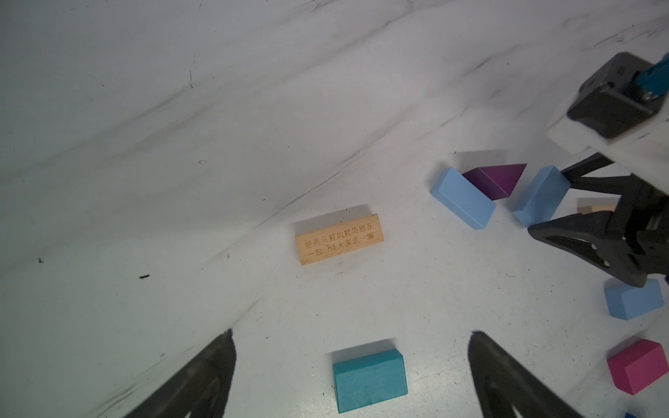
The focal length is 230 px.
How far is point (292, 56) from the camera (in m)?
0.223
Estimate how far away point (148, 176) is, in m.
0.188
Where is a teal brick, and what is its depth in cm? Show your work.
Pixel: (369, 380)
Endpoints: (335, 388), (405, 371)
Apparent span = √((405 - 335)² + (388 - 371)²) = 72 px
Actual span ≈ 6.0 cm
Depth = focal length × actual span / apparent span = 230 × 6.0 / 72 = 19.2 cm
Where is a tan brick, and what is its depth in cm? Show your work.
Pixel: (339, 239)
Endpoints: (297, 251), (381, 228)
Apparent span = √((381 - 297)² + (251 - 228)²) = 87 px
Actual span ≈ 7.4 cm
Depth = focal length × actual span / apparent span = 230 × 7.4 / 87 = 19.6 cm
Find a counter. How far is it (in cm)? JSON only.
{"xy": [144, 180], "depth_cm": 18.7}
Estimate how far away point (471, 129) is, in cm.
25.4
